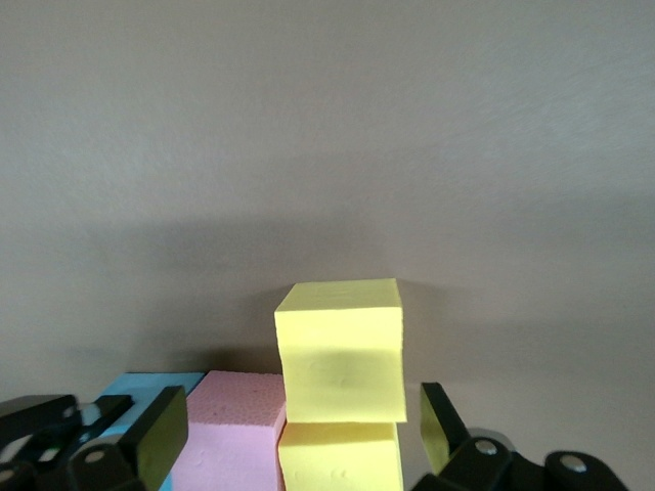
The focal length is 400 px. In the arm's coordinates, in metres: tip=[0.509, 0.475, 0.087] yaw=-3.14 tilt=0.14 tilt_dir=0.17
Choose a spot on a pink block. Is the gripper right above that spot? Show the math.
Pink block: at (237, 414)
Going straight down, the gripper lands at: (315, 362)
Gap right in the picture ≈ -0.045 m
Gap up in the picture ≈ -0.037 m
Picture right, in the arm's axes = (cos(yaw), sin(yaw)) = (cos(-3.14), sin(-3.14)) = (-1.000, -0.002)
Picture up, in the arm's axes = (-sin(yaw), cos(yaw)) = (0.002, -1.000)
Move = gap right · picture right + gap up · picture up = -0.045 · (-1.000, -0.002) + (-0.037) · (0.002, -1.000) = (0.045, 0.037) m
Goal = tip + move = (0.509, 0.475) + (0.045, 0.037) = (0.554, 0.512) m
Distance to move = √(0.045² + 0.037²) = 0.058 m
Lined up (within 0.02 m)? 0.058 ≥ 0.02, so no
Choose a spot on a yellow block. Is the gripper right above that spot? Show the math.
Yellow block: at (340, 327)
Going straight down, the gripper lands at: (315, 362)
Gap right in the picture ≈ 0.013 m
Gap up in the picture ≈ 0.019 m
Picture right, in the arm's axes = (cos(yaw), sin(yaw)) = (cos(-3.14), sin(-3.14)) = (-1.000, -0.002)
Picture up, in the arm's axes = (-sin(yaw), cos(yaw)) = (0.002, -1.000)
Move = gap right · picture right + gap up · picture up = 0.013 · (-1.000, -0.002) + 0.019 · (0.002, -1.000) = (-0.013, -0.019) m
Goal = tip + move = (0.509, 0.475) + (-0.013, -0.019) = (0.496, 0.456) m
Distance to move = √((-0.013)² + (-0.019)²) = 0.023 m
Lined up (within 0.02 m)? 0.023 ≥ 0.02, so no
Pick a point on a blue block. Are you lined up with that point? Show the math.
Blue block: at (144, 388)
Going straight down, the gripper lands at: (315, 362)
Gap right in the picture ≈ -0.115 m
Gap up in the picture ≈ -0.039 m
Picture right, in the arm's axes = (cos(yaw), sin(yaw)) = (cos(-3.14), sin(-3.14)) = (-1.000, -0.002)
Picture up, in the arm's axes = (-sin(yaw), cos(yaw)) = (0.002, -1.000)
Move = gap right · picture right + gap up · picture up = -0.115 · (-1.000, -0.002) + (-0.039) · (0.002, -1.000) = (0.115, 0.039) m
Goal = tip + move = (0.509, 0.475) + (0.115, 0.039) = (0.624, 0.514) m
Distance to move = √(0.115² + 0.039²) = 0.121 m
Lined up (within 0.02 m)? 0.121 ≥ 0.02, so no
